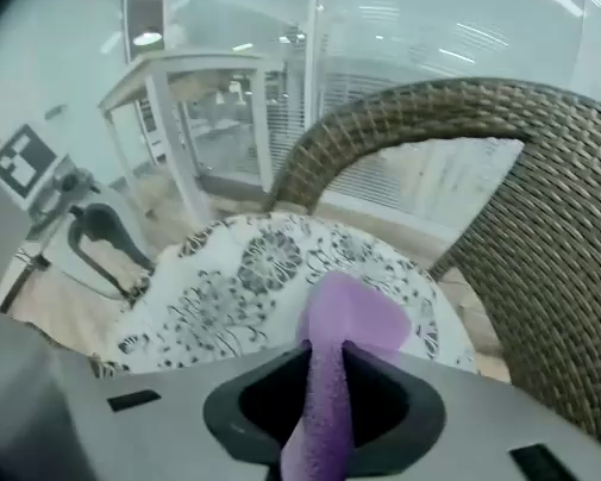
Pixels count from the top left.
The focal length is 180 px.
1. Can you tell how far the spot at pixel (246, 173) is from the camera?
Roughly 1.186 m from the viewpoint.
2. What distance is there between the spot at pixel (204, 360) and the spot at pixel (246, 173)?
1.216 m
3. In the actual world, the spot at pixel (308, 245) is how far from the spot at pixel (376, 162)?
0.788 m or so.
4. Between the spot at pixel (376, 162) and the spot at pixel (204, 360), which is nearer the lens?
That would be the spot at pixel (204, 360).
